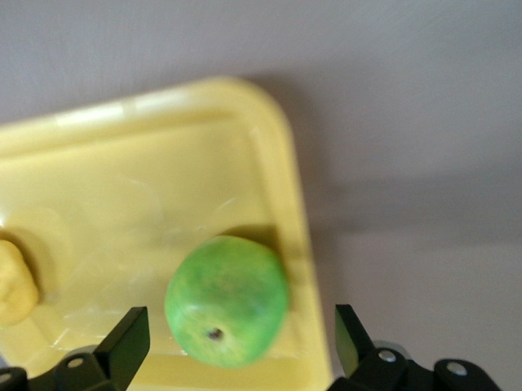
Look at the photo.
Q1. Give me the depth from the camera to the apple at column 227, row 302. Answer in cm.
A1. 17.6 cm

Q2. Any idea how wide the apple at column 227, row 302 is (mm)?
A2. 74 mm

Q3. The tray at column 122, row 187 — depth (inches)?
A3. 9.0 in

